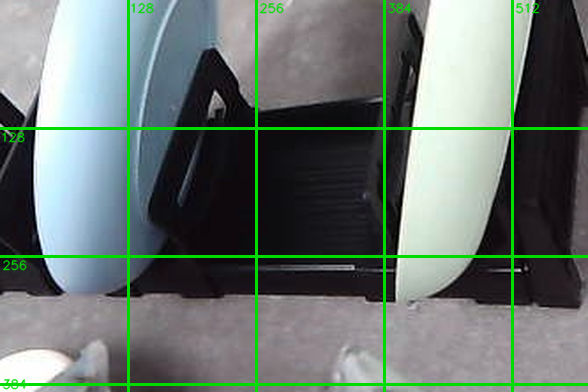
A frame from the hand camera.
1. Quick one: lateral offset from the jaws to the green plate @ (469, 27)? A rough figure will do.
67 mm to the right
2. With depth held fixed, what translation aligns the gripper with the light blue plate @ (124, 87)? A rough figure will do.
39 mm to the left / 7 mm up
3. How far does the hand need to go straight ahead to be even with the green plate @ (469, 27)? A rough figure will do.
107 mm
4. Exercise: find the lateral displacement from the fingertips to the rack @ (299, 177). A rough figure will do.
43 mm to the right
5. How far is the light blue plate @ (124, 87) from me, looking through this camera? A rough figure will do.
316 mm
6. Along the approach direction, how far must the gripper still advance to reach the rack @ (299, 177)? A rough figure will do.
308 mm
